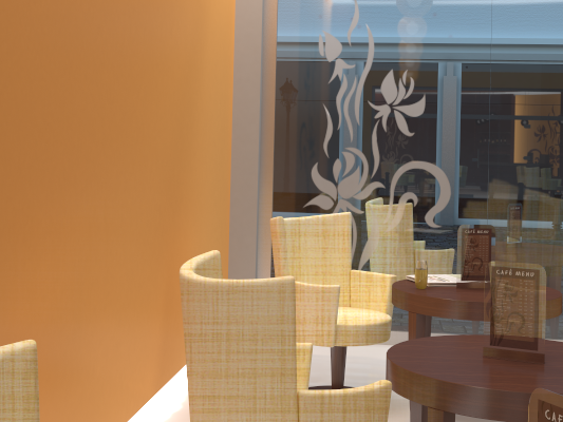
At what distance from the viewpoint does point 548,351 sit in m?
3.44

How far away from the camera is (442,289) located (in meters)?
4.91

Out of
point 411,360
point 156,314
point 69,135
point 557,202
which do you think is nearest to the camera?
point 411,360

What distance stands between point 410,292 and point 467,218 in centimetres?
207

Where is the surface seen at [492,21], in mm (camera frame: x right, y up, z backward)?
(1503, 1347, -6589)

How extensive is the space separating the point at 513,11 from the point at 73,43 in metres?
4.01

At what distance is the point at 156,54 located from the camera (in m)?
4.65

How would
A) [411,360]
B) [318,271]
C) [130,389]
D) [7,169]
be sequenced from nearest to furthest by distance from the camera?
[7,169] < [411,360] < [130,389] < [318,271]

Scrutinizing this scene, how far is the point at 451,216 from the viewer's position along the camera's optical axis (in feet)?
22.0

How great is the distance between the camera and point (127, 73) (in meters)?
4.17

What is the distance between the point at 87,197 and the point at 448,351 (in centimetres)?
151

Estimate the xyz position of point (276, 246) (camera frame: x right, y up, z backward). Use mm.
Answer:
(-29, -191, -5148)

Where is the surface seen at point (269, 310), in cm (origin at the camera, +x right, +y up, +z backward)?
(-3, -29, -274)

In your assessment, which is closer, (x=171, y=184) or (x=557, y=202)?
(x=171, y=184)

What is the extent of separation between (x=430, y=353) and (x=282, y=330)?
81cm

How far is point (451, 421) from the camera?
9.85 feet

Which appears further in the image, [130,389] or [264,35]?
[264,35]

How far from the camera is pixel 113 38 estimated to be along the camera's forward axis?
3950 mm

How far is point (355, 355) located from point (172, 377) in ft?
5.29

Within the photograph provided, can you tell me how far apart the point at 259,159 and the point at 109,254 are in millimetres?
2900

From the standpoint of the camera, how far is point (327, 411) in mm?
2809

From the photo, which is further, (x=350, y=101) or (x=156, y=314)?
(x=350, y=101)

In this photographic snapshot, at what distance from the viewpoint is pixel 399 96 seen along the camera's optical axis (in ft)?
22.0
